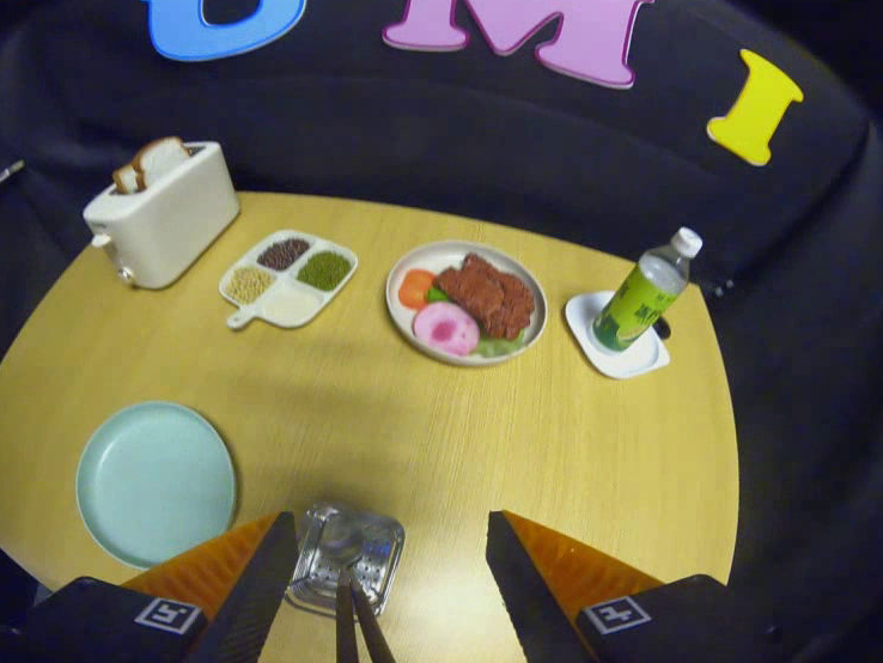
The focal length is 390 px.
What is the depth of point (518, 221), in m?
0.62
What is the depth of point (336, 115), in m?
0.47
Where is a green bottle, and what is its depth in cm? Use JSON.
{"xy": [653, 286], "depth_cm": 31.1}
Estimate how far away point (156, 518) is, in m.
0.32
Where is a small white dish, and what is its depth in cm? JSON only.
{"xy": [643, 358], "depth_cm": 42.4}
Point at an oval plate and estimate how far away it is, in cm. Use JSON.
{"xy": [434, 256], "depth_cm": 51.1}
